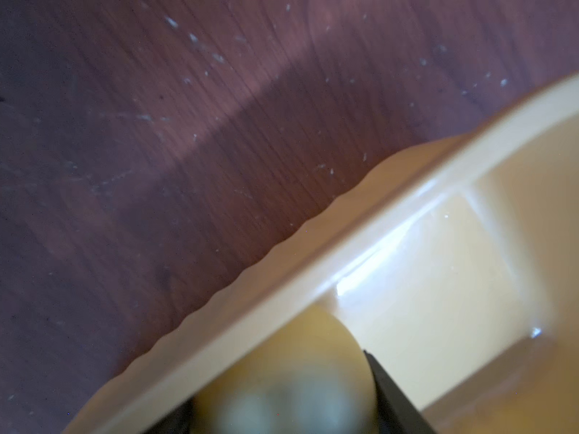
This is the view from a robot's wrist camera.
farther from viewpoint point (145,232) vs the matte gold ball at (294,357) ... Point (145,232)
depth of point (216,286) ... 4 inches
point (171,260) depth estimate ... 4 inches
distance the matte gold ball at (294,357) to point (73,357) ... 5 inches
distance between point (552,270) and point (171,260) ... 7 inches
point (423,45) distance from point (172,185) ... 4 inches
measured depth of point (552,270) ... 5 inches
